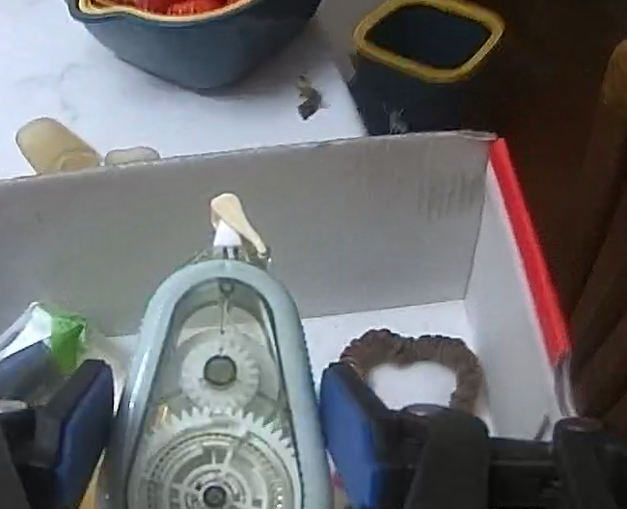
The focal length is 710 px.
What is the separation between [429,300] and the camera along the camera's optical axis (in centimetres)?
34.8

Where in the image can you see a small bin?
[425,55]

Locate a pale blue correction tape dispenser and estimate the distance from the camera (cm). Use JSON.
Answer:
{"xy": [218, 421], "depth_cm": 12.8}

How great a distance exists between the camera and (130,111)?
1.489 ft

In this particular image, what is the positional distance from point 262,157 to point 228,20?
0.16m

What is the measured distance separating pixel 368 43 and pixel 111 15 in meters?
0.91

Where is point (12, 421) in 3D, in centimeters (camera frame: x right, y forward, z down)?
(-4.3, 9.6, 2.5)

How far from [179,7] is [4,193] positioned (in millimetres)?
188

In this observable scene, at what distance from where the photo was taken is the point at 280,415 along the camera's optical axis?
13.0cm

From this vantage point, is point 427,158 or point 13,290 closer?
point 427,158

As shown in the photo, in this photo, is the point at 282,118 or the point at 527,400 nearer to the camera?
the point at 527,400

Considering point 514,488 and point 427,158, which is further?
point 427,158

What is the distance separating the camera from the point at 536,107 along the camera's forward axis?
60.76 inches

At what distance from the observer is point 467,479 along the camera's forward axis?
81 millimetres

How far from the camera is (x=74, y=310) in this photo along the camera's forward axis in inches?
12.92

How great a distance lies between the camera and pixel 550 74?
1612 mm

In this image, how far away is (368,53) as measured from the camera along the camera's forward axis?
4.038 ft

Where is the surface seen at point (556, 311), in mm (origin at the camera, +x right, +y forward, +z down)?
(77, 220, 19)

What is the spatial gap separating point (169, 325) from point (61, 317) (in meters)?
0.20
